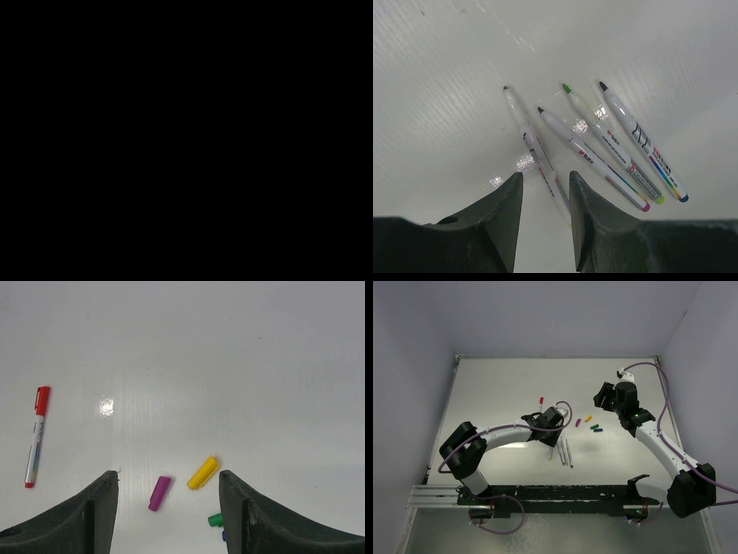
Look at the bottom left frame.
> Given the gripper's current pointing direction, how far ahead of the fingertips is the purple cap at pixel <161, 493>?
0.083 meters.
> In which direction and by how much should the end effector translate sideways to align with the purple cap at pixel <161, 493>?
0.008 meters to the left.
